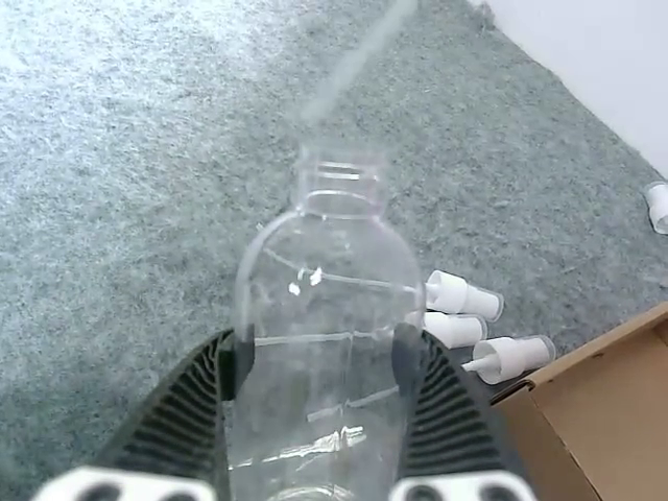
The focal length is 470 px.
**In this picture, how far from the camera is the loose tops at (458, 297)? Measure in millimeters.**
267 millimeters.

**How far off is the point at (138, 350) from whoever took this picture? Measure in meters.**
0.222 meters.

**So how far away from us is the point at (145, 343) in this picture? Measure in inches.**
8.8 inches.

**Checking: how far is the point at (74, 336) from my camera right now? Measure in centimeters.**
21.8 centimeters.

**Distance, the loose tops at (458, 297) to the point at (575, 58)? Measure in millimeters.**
325 millimeters.

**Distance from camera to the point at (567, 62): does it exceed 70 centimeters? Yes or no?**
No.

